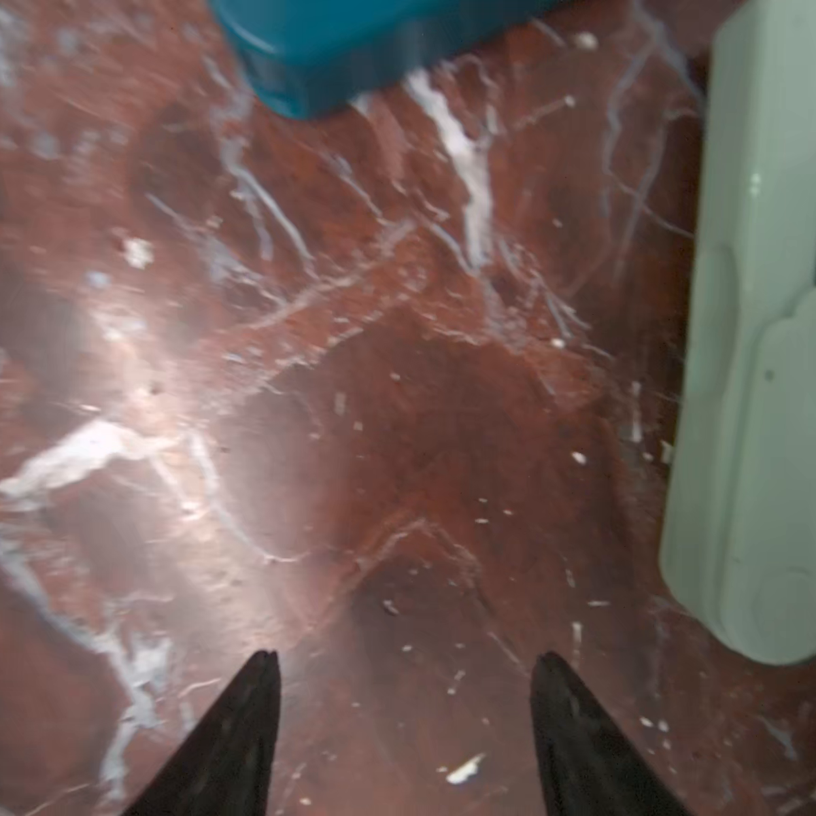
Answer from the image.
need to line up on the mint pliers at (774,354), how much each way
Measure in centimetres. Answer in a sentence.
The in-plane displacement between the gripper axis and the mint pliers at (774,354) amounts to 8.4 centimetres right and 5.2 centimetres up.

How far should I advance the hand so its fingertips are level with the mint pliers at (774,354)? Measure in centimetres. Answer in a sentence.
Projected onto the approach axis, the distance from the fingertips to the mint pliers at (774,354) comes to 3.6 centimetres.

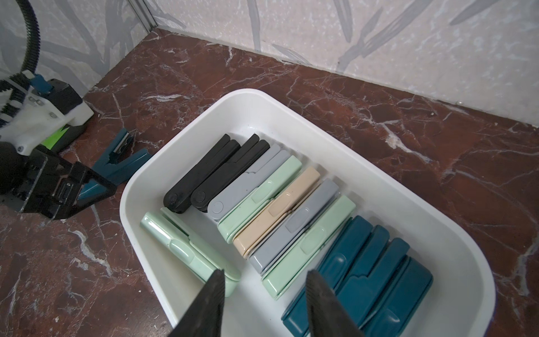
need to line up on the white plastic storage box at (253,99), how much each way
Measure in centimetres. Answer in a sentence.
The in-plane displacement between the gripper axis and the white plastic storage box at (253,99) amounts to 1.8 centimetres left and 4.6 centimetres up.

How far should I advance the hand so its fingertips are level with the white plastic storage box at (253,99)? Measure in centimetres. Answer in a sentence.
Projected onto the approach axis, the distance from the fingertips to the white plastic storage box at (253,99) comes to 25.2 centimetres.

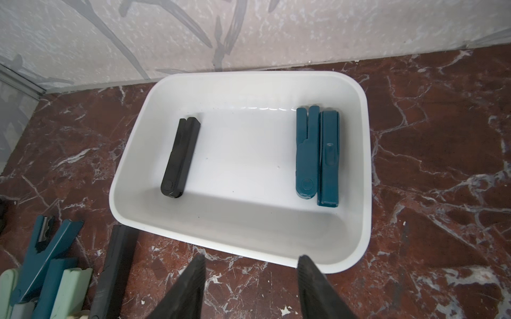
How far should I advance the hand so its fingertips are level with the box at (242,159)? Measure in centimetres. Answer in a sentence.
Projected onto the approach axis, the distance from the fingertips to the box at (242,159) comes to 22.5 centimetres.

